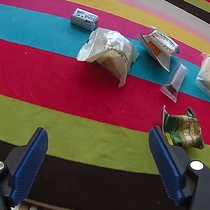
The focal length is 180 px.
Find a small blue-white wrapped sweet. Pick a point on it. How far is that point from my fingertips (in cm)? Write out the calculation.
Where the fingertips would meet: at (101, 131), depth ~ 13.1 cm
Small blue-white wrapped sweet: at (84, 18), depth ~ 22.2 cm
Ahead = object depth - fingertip depth = 22.2 - 13.1 = 9.1 cm
Right of the fingertips ~ -2.1 cm
Down from the fingertips ~ -12.0 cm
Straight-line distance = sqrt(ahead**2 + right**2 + down**2) = sqrt(9.1**2 + (-2.1)**2 + (-12.0)**2) = 15.2 cm
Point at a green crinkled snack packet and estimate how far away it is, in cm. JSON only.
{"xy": [183, 130], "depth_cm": 17.6}
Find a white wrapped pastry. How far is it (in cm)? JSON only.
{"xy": [110, 53], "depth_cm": 18.4}
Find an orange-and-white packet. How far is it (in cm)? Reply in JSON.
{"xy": [159, 46], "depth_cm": 21.8}
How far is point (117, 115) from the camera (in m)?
0.183
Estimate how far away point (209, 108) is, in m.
0.227
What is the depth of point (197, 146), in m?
0.174
